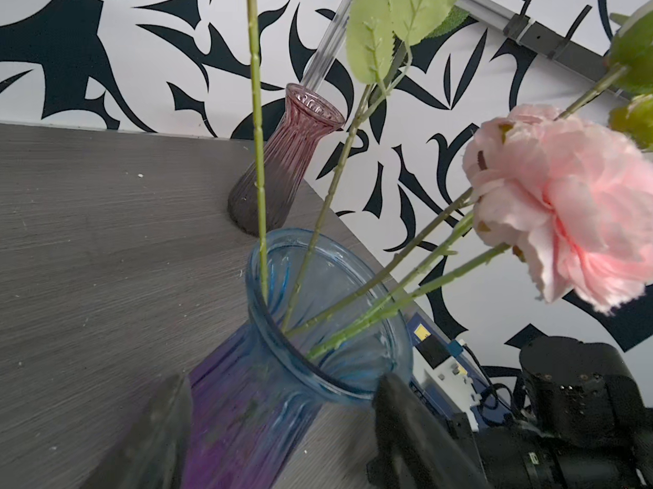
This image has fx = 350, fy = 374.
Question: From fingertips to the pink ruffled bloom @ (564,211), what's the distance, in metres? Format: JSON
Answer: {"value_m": 0.122}

